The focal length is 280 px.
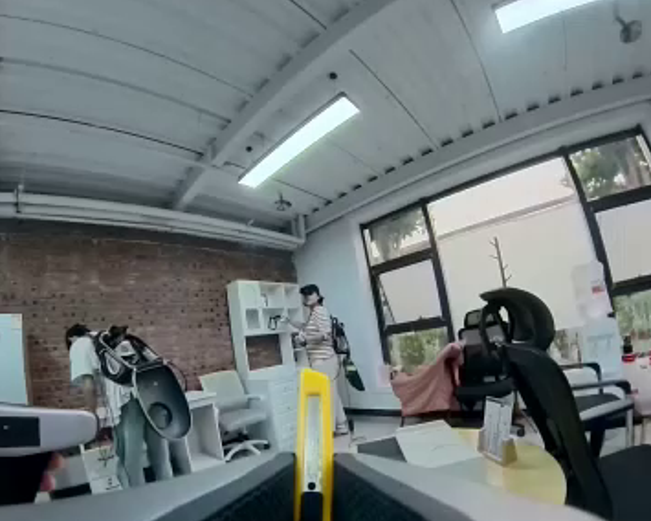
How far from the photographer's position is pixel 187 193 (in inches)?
109.08

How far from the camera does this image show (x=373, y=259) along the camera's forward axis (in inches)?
155.55

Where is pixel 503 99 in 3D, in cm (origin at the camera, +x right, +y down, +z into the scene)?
(167.7, -159.9, 235.9)

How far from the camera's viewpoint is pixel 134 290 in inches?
102.29

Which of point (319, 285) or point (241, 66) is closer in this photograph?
point (241, 66)

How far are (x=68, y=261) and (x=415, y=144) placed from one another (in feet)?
12.412

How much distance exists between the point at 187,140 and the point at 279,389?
2648 millimetres

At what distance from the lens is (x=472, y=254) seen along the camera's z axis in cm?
306.2

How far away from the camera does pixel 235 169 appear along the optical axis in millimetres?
2900

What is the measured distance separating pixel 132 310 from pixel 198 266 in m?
0.977

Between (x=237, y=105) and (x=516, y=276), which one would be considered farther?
(x=516, y=276)

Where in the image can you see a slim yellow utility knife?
(308, 485)

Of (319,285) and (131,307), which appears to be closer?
(131,307)

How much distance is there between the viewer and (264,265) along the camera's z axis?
13.351 ft

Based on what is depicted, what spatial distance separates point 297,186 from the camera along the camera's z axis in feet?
11.426

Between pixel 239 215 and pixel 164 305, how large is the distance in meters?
1.664

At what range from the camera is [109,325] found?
7.466 feet

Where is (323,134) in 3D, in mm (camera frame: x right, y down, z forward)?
(-8, -968, 2130)
